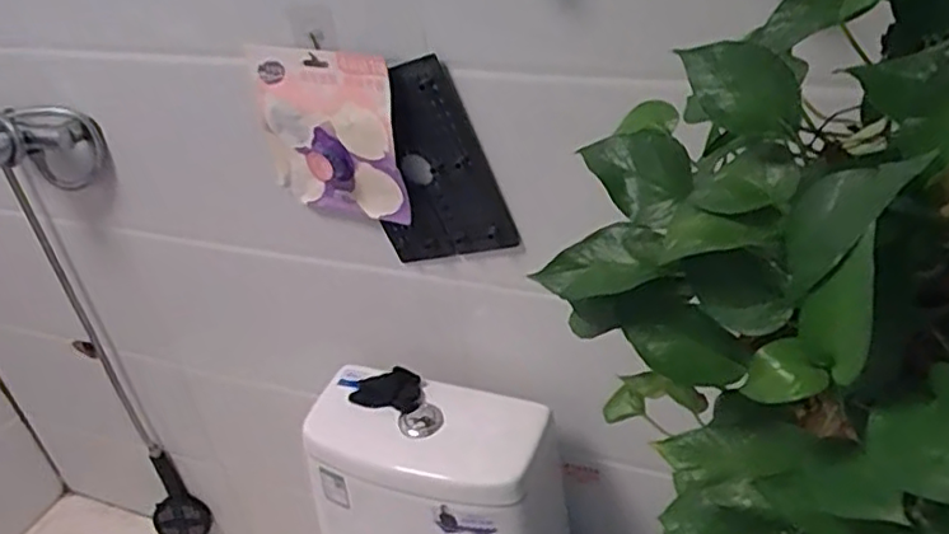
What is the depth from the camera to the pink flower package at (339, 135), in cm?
94.6
